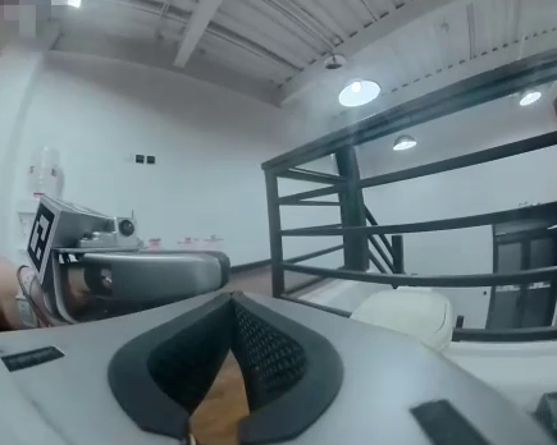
Which is more close to camera, pixel (393, 129) or pixel (95, 148)? Answer in JSON.
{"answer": "pixel (393, 129)"}
distance camera pixel (165, 206)
Give it in m. A rough figure will do. Answer in JSON.
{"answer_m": 2.1}
Between pixel (232, 110) and pixel (179, 134), which is at greater depth? Answer in JSON.
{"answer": "pixel (232, 110)"}
Which would the camera see as farther away: pixel (403, 124) or pixel (187, 62)? Answer in JSON.
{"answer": "pixel (187, 62)"}
If you measured straight from pixel (165, 206) to pixel (95, 148) with a ruler, what would you get (m)? A rough figure will do. Answer in JSON.
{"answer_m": 1.1}
